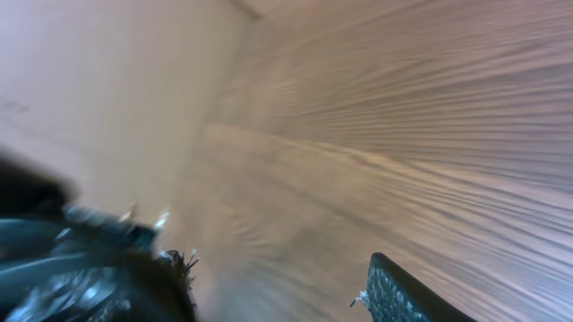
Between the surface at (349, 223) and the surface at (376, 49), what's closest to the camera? surface at (349, 223)
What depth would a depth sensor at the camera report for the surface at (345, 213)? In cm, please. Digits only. 33.1
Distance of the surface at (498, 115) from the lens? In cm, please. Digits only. 24.0
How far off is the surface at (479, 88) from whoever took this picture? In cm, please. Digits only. 26.2
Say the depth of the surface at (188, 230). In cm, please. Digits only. 70.1
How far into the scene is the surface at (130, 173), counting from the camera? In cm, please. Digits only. 86.5
